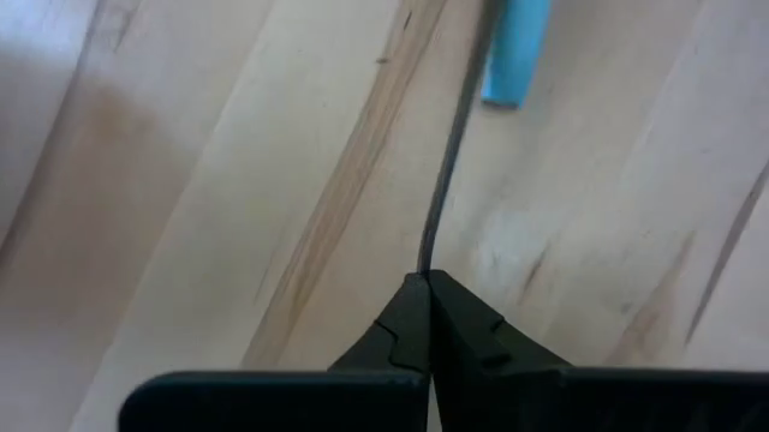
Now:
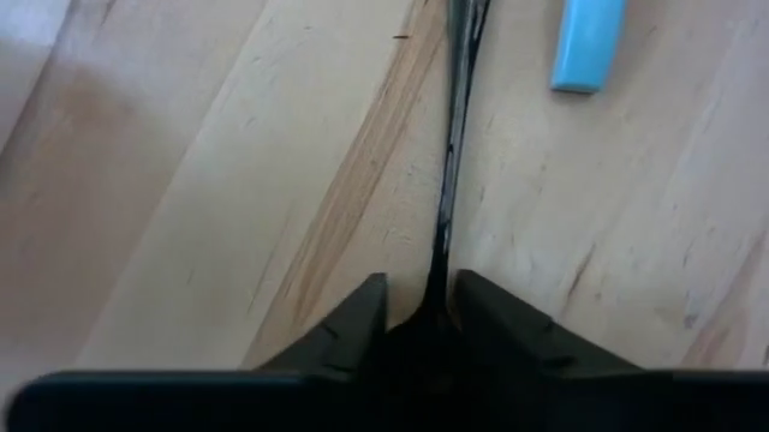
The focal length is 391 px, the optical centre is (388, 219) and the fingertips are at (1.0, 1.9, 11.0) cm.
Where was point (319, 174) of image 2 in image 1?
[311, 182]
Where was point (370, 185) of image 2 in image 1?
[356, 192]
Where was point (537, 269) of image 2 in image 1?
[499, 264]
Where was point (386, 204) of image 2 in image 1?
[370, 209]
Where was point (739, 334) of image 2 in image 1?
[666, 317]
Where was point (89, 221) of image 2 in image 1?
[116, 222]
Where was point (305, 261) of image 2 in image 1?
[301, 259]
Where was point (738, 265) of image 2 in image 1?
[669, 261]
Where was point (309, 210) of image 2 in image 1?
[304, 214]
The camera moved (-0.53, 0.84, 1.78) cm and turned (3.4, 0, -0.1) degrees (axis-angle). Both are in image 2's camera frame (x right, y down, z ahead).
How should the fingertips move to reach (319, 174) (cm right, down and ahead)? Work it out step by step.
Same point in image 1: (311, 182)
Lens distortion: small
Corrected for the turn = (311, 182) rotated by (-3.4, 0, 0.1) degrees = (311, 205)
Disparity in y = 205 − 174 = 31 px
Pixels from centre = 205 − 219 = -14 px
Depth = (focal length × move down − pixels from centre × move ahead) ÷ disparity = (391 × 0.84 − (-14) × 1.78) ÷ 31 = (328.44 − (-24.92)) ÷ 31 = 353.36 ÷ 31 = 11.4 cm
Right of the camera = (x − centre x) × depth ÷ focal length = (319 − 388) × 11.4 ÷ 391 = -2.0 cm
Down from the camera = (y − centre y) × depth ÷ focal length = (174 − 219) × 11.4 ÷ 391 = -1.3 cm
Offset = (right, down, depth) − fingertips = (-2.0, -1.3, 11.4) − (1.0, 1.9, 11.0) = (-3.0, -3.2, 0.4) cm
Is that point where the fingertips would close? no
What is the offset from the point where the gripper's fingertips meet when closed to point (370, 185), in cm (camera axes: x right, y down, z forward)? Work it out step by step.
Same point in image 1: (356, 192)
Lens distortion: small
Corrected for the turn = (356, 192) rotated by (-3.4, 0, 0.1) degrees = (356, 215)
Disparity in y = 215 − 185 = 30 px
Pixels from centre = 215 − 219 = -4 px
Depth = (focal length × move down − pixels from centre × move ahead) ÷ disparity = (391 × 0.84 − (-4) × 1.78) ÷ 30 = (328.44 − (-7.12)) ÷ 30 = 335.56 ÷ 30 = 11.2 cm
Right of the camera = (x − centre x) × depth ÷ focal length = (370 − 388) × 11.2 ÷ 391 = -0.5 cm
Down from the camera = (y − centre y) × depth ÷ focal length = (185 − 219) × 11.2 ÷ 391 = -1.0 cm
Offset = (right, down, depth) − fingertips = (-0.5, -1.0, 11.2) − (1.0, 1.9, 11.0) = (-1.5, -2.9, 0.2) cm
Is that point where the fingertips would close? no
